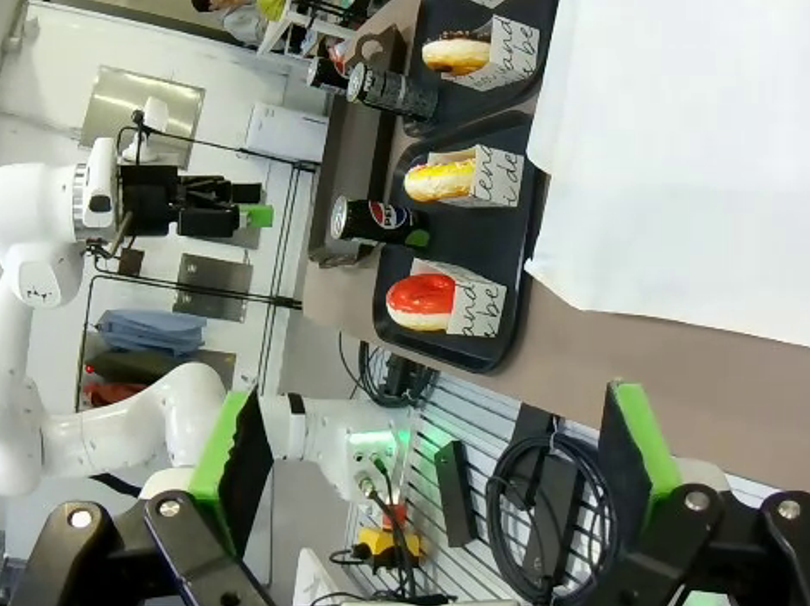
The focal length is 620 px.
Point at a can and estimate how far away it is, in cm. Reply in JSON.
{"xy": [388, 92], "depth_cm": 75.8}
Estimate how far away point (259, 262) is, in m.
4.236
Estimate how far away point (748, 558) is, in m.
0.077
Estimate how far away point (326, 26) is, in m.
3.187
